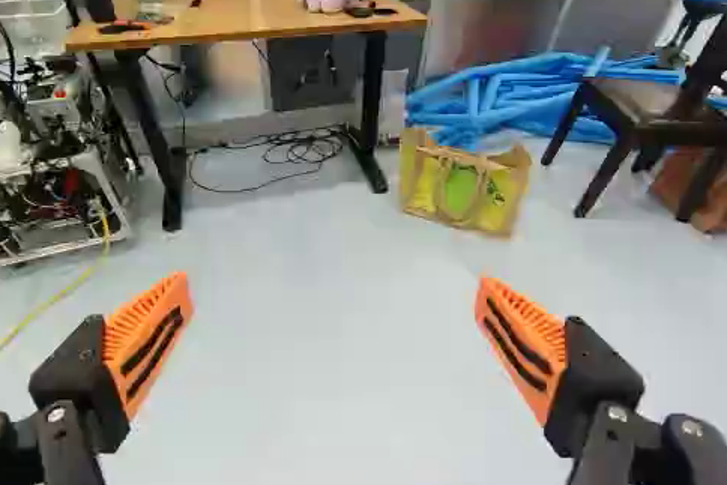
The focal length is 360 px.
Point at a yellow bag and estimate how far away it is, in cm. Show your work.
Pixel: (466, 186)
Edges: (398, 172), (525, 193)
Size in pixels = √((525 - 398)² + (193 - 172)²) = 129 px
Real size ≈ 47.6 cm
Distance = focal length × real size / size in pixels = 360 × 47.6 / 129 = 132.8 cm
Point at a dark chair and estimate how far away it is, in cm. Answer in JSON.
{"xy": [655, 111], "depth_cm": 126.7}
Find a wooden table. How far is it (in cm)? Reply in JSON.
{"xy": [242, 15], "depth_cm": 115.1}
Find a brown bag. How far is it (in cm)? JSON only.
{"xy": [718, 186], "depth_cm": 137.0}
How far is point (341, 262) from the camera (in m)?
1.309
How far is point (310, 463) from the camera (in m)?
0.846
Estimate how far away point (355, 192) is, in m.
1.611
